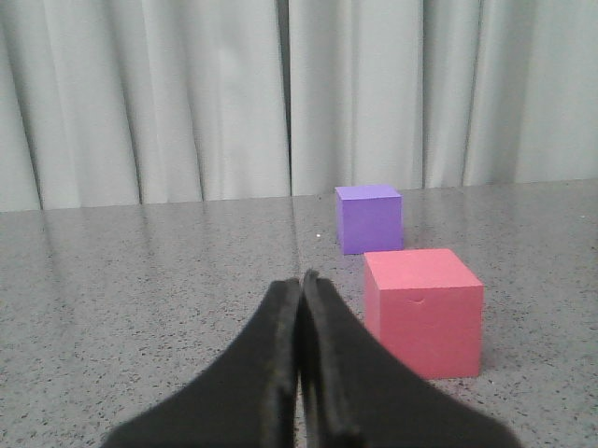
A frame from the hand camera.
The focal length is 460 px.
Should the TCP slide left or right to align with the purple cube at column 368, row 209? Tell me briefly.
Pretty sure it's right.
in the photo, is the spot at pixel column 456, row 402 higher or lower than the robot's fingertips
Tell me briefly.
The spot at pixel column 456, row 402 is lower in the photo.
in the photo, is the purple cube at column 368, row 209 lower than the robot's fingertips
No.
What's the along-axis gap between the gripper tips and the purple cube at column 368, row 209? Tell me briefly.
Roughly 13.2 inches ahead of the tips.
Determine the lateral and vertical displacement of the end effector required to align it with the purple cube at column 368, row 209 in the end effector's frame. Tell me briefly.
Move 2.9 inches right and 3.7 inches down.
